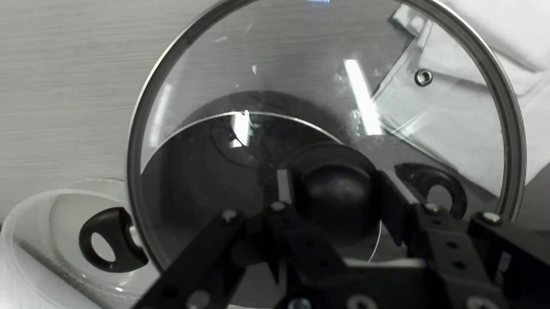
> Work out whether the lid at pixel <296, 73> or the knob at pixel <339, 193> is the more distant one.
(A) the knob (B) the lid
B
> The spot at pixel <361, 224> and the pot handle at pixel <125, 242>: which one is nearer to the camera?
(A) the pot handle at pixel <125, 242> (B) the spot at pixel <361, 224>
B
> Order the spot at pixel <391, 93> and the spot at pixel <33, 157> by distance to the camera: which is closest?
(A) the spot at pixel <391, 93> (B) the spot at pixel <33, 157>
A
> Not the pixel distance, the real one: how far is the knob at pixel <339, 193> from the pot handle at pixel <125, 242>?
(A) 27.6 centimeters (B) 47.7 centimeters
A
> the camera and the spot at pixel <300, 85> less than 17 centimeters apart?
(A) No (B) Yes
A
> Is the gap between the camera and the spot at pixel <72, 145> smaller than 70 centimeters?
(A) No (B) Yes
B
> Judging from the image, how far is the lid at pixel <296, 73> from the spot at pixel <147, 183>?
(A) 20.8 centimeters (B) 10.0 centimeters
A
